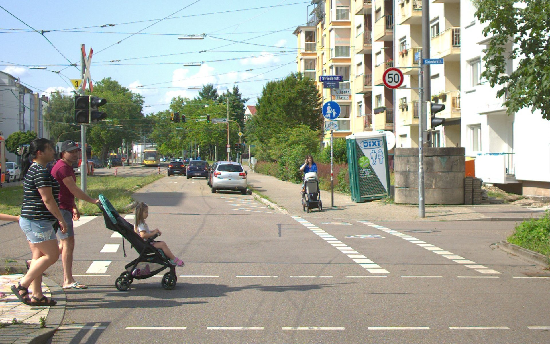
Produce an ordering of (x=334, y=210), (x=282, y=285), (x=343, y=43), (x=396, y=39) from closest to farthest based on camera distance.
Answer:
(x=282, y=285), (x=334, y=210), (x=396, y=39), (x=343, y=43)

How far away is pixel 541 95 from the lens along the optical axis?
1500 cm

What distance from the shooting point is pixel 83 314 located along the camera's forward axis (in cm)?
931

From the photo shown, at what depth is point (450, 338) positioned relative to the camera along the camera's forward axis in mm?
8069

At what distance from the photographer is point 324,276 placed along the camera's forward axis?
12490mm

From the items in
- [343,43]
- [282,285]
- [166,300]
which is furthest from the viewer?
[343,43]

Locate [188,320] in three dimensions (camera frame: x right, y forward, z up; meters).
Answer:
(-0.78, 8.98, -1.38)

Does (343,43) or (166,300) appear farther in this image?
(343,43)

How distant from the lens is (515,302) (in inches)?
399

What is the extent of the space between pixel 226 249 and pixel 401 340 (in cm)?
858

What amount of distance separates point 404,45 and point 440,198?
29.9 metres

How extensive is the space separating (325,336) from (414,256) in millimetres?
7371

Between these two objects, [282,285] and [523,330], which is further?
[282,285]

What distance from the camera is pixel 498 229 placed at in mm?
21671

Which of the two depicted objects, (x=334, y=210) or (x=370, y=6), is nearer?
(x=334, y=210)

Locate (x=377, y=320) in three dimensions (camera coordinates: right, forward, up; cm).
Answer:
(95, 899, -138)

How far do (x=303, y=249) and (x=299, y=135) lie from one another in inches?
2321

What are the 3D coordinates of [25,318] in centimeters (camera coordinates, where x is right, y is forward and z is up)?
(-230, 912, -139)

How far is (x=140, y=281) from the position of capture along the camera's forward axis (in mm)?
10991

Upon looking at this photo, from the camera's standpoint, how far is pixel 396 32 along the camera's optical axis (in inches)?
2301

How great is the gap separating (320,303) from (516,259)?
589 centimetres

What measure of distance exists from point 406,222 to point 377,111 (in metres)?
45.0

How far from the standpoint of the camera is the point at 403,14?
58.2 m
